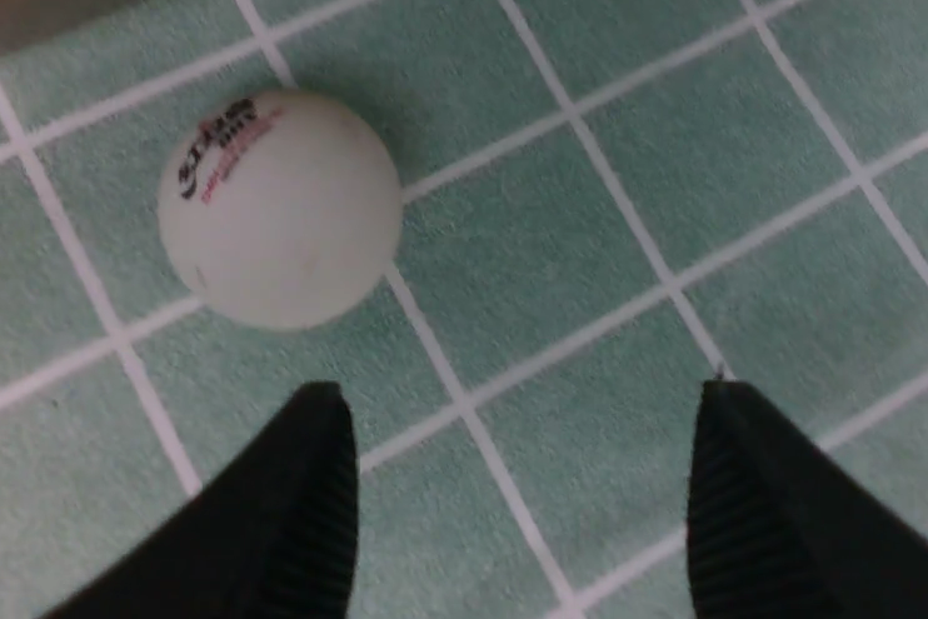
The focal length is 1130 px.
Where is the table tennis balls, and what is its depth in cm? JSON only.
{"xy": [279, 210], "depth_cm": 17.8}
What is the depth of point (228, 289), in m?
0.176
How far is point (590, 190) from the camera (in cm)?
22.7
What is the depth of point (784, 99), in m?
0.241
